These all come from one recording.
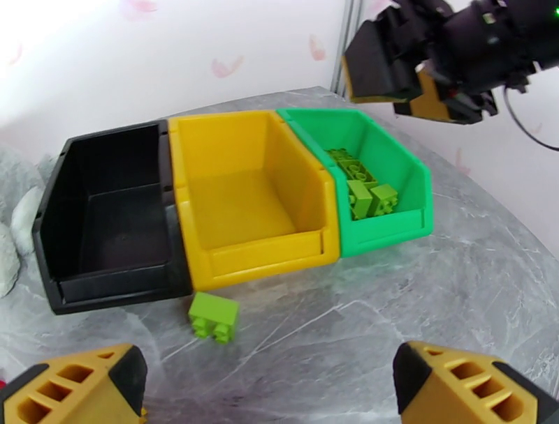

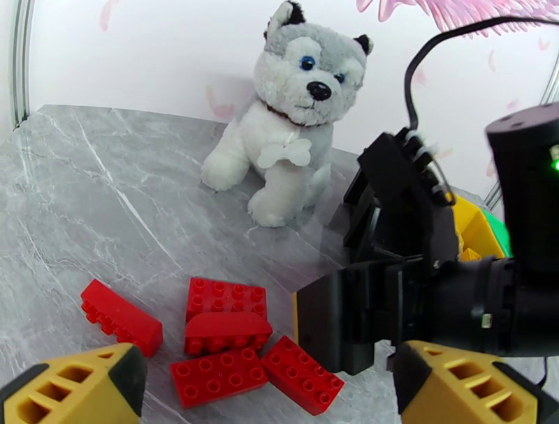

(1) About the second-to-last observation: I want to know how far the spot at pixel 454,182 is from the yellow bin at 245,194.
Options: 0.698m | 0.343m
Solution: 0.343m
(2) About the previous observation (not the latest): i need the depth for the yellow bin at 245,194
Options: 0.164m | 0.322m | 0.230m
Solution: 0.322m
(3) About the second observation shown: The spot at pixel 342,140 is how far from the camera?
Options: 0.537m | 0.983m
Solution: 0.537m
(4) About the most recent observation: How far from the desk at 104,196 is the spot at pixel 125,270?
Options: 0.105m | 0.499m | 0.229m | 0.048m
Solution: 0.105m
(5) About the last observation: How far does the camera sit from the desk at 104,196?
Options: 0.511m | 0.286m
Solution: 0.286m
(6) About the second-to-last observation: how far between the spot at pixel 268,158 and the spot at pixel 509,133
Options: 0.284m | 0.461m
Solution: 0.461m
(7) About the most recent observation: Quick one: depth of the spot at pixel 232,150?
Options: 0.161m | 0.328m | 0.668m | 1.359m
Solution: 0.328m
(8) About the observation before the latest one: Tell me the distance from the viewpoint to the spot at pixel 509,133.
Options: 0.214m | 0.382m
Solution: 0.382m
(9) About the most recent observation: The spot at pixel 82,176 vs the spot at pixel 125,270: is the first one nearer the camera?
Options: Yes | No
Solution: No
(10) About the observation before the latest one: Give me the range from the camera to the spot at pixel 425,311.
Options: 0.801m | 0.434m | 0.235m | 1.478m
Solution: 0.235m
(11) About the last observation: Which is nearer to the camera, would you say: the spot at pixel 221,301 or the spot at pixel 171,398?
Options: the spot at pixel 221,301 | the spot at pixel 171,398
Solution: the spot at pixel 171,398
